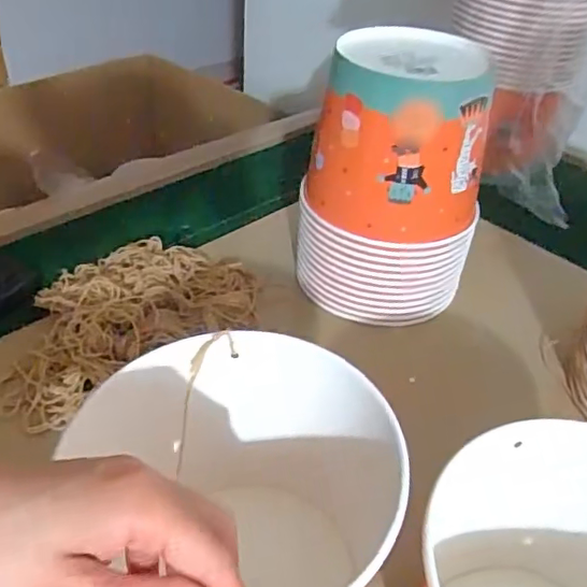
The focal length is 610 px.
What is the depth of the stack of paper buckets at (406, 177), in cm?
53.3
